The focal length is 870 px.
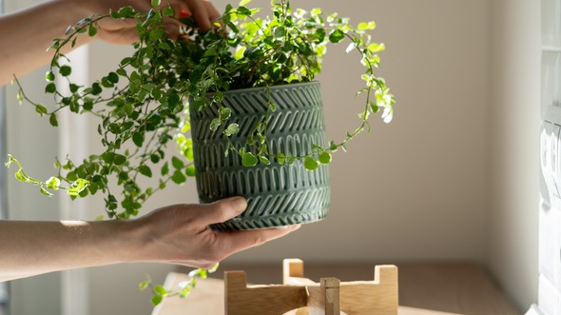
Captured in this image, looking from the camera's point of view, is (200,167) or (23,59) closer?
(200,167)

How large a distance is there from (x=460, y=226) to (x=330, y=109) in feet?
1.24

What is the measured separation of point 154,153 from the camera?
3.74 ft

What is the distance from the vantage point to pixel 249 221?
1033 mm

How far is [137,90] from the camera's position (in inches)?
39.9

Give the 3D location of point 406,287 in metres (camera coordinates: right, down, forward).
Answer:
(0.24, 0.25, 1.65)

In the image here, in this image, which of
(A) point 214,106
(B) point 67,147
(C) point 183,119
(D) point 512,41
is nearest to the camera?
(A) point 214,106

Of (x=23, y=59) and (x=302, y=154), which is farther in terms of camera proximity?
(x=23, y=59)

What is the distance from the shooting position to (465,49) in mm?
1815

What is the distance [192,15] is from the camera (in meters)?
1.17

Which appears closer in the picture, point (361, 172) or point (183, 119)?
point (183, 119)

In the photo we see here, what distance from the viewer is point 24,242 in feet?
3.22

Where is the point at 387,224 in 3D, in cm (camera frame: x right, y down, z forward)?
(23, 14, 186)

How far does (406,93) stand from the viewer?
5.99ft

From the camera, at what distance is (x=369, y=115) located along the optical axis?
1.83m

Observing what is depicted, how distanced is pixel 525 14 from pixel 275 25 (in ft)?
2.09

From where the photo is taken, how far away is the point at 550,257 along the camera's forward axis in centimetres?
114

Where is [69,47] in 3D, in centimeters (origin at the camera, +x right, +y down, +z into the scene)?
(-35, -19, 145)

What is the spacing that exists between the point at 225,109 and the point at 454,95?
99 cm

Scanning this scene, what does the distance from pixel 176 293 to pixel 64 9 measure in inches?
18.0

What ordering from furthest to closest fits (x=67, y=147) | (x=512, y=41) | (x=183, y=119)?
1. (x=67, y=147)
2. (x=512, y=41)
3. (x=183, y=119)

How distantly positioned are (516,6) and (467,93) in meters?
0.30

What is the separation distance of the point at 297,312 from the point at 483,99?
2.66 feet
